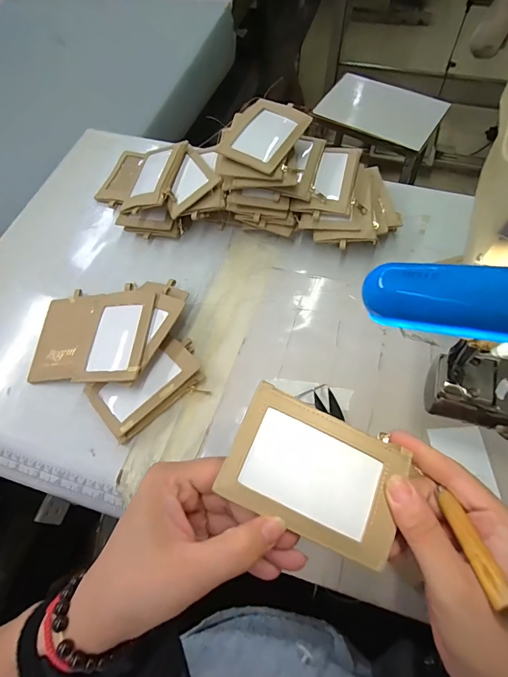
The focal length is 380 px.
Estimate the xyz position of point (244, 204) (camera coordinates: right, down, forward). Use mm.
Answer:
(-11, -162, 462)

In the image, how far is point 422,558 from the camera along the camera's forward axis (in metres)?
0.208

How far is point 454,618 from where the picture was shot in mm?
193

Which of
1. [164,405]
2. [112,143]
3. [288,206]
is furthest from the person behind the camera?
[112,143]

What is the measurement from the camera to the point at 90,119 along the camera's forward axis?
1135 mm

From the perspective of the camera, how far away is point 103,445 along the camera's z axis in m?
0.394

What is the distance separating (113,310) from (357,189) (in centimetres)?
32.7

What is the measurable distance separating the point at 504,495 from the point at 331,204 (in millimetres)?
355

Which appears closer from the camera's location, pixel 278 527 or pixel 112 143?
pixel 278 527

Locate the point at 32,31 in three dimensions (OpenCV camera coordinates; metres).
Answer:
(-0.579, -0.804, 1.001)

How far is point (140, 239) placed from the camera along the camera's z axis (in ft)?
1.695

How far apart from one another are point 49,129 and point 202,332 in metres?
0.980

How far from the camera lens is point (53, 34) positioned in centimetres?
101.9

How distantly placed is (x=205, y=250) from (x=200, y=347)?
14.5cm

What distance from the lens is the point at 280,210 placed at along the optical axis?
0.466 m

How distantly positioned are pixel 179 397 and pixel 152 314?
9.6cm

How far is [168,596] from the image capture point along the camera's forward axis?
198mm

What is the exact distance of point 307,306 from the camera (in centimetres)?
45.8

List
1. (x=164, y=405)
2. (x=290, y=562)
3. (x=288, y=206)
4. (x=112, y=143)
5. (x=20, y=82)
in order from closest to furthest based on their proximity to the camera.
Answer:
(x=290, y=562)
(x=164, y=405)
(x=288, y=206)
(x=112, y=143)
(x=20, y=82)

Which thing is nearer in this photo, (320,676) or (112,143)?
(320,676)

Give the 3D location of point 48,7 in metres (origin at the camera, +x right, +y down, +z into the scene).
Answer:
(-0.537, -0.866, 0.998)

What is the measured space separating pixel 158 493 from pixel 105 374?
8.01 inches

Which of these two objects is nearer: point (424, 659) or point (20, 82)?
point (424, 659)
